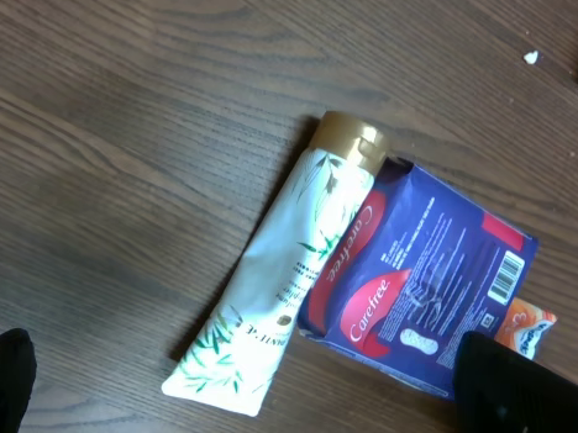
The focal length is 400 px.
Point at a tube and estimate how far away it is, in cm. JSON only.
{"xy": [221, 376], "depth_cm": 25.9}
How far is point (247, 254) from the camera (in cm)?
27.4
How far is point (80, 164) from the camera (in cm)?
25.2
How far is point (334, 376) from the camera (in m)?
0.31
